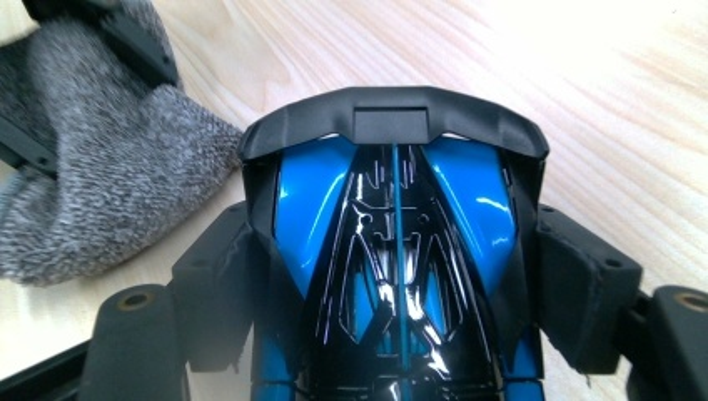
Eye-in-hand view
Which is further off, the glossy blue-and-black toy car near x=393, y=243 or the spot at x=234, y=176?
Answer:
the spot at x=234, y=176
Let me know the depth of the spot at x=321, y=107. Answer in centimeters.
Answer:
~8.0 cm
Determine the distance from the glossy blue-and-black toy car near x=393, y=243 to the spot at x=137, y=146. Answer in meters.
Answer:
~0.126 m
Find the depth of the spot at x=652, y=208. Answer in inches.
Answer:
~5.5 in
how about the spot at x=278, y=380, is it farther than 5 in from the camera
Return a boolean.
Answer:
false
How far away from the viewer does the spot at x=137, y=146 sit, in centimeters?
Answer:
~14.9 cm
